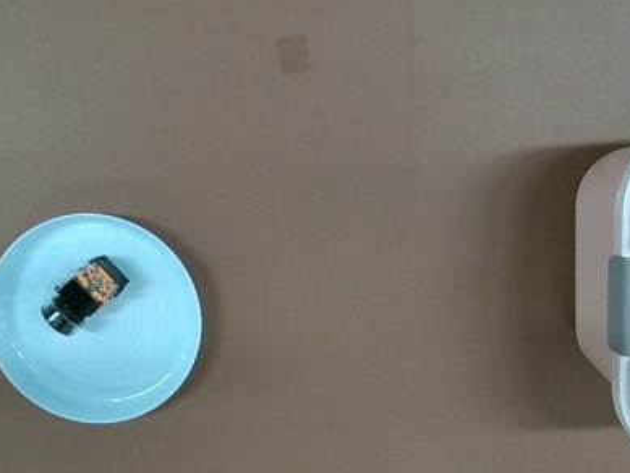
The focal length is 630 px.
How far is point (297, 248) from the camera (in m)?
0.544
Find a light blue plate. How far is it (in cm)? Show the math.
Position in the image: (110, 371)
Opposite edges: (93, 214), (93, 421)
Size in pixels = 421 - 214 = 207 px
Physical size ≈ 18.2 cm
Depth = focal length × physical size / size in pixels = 630 × 18.2 / 207 = 55.4 cm
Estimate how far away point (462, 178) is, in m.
0.535
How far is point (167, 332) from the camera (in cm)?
55.0
